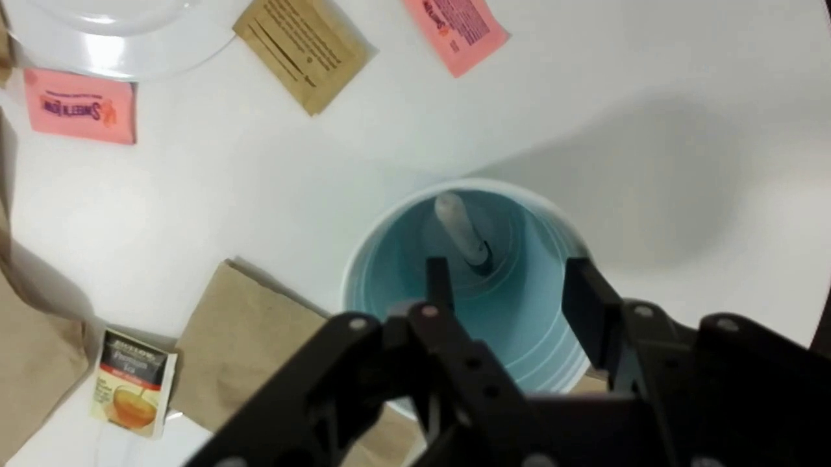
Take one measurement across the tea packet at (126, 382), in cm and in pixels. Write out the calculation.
Actual span ≈ 4.9 cm
Edge pixels: (97, 376), (169, 391)
Span in pixels = √((169 − 97)² + (391 − 376)²) = 74 px
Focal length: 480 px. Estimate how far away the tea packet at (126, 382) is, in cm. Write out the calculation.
Distance from the camera = focal length × actual span / span in pixels = 480 × 4.9 / 74 = 31.8 cm
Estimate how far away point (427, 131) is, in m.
0.267
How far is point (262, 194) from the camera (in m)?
0.279
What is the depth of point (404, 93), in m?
0.262
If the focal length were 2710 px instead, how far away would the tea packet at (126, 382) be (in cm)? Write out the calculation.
Distance from the camera = focal length × actual span / span in pixels = 2710 × 4.9 / 74 = 179.4 cm
